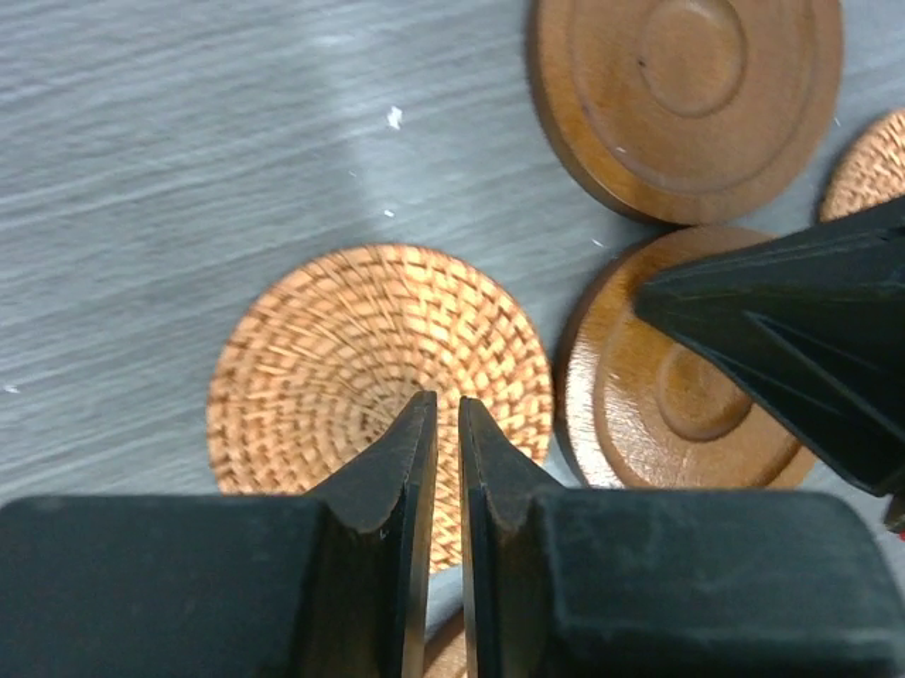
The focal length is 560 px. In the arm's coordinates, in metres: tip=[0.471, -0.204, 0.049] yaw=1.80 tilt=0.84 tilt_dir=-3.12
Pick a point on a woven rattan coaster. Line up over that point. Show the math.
Woven rattan coaster: at (369, 325)
Going straight down, the gripper lands at: (428, 391)
Offset right in the picture ≈ -0.018 m
Offset up in the picture ≈ 0.020 m
Picture right, in the arm's axes = (cos(yaw), sin(yaw)) = (cos(1.80), sin(1.80)) = (-0.227, 0.974)
Picture up, in the arm's axes = (-sin(yaw), cos(yaw)) = (-0.974, -0.227)
Move = offset right × picture right + offset up × picture up = -0.018 × (-0.227, 0.974) + 0.020 × (-0.974, -0.227) = (-0.015, -0.022) m
Target = tip + move = (0.471, -0.204) + (-0.015, -0.022) = (0.456, -0.226) m
Distance to move = √((-0.015)² + (-0.022)²) = 0.027 m
Lined up before moving (within 0.02 m)? 0.027 ≥ 0.02, so no
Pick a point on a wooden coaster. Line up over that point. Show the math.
Wooden coaster: at (686, 109)
Going straight down, the gripper lands at: (428, 391)
Offset right in the picture ≈ 0.079 m
Offset up in the picture ≈ 0.089 m
Picture right, in the arm's axes = (cos(yaw), sin(yaw)) = (cos(1.80), sin(1.80)) = (-0.227, 0.974)
Picture up, in the arm's axes = (-sin(yaw), cos(yaw)) = (-0.974, -0.227)
Move = offset right × picture right + offset up × picture up = 0.079 × (-0.227, 0.974) + 0.089 × (-0.974, -0.227) = (-0.105, 0.057) m
Target = tip + move = (0.471, -0.204) + (-0.105, 0.057) = (0.366, -0.147) m
Distance to move = √((-0.105)² + 0.057²) = 0.119 m
Lined up before moving (within 0.02 m)? 0.119 ≥ 0.02, so no
